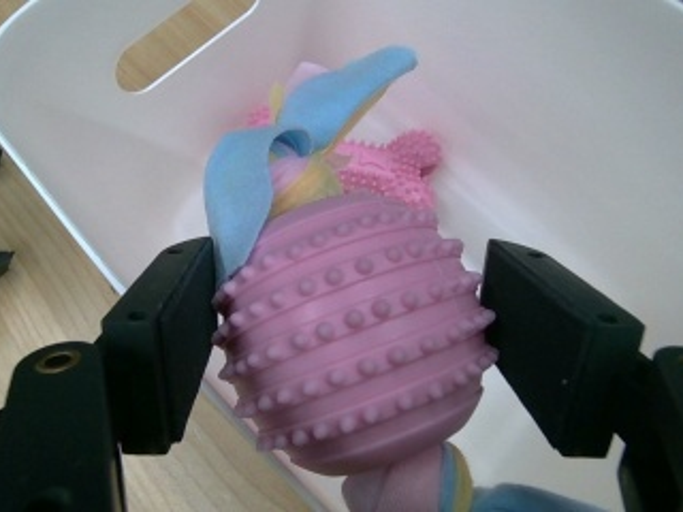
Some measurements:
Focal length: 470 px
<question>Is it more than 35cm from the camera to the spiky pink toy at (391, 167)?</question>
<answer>no</answer>
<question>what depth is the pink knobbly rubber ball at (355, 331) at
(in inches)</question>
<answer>3.2in</answer>
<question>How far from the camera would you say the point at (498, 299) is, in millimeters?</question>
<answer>98mm</answer>
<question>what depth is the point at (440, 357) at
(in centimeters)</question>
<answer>8.5cm</answer>
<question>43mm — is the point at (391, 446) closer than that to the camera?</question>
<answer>no</answer>
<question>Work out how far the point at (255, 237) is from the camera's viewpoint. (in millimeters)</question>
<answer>94mm</answer>
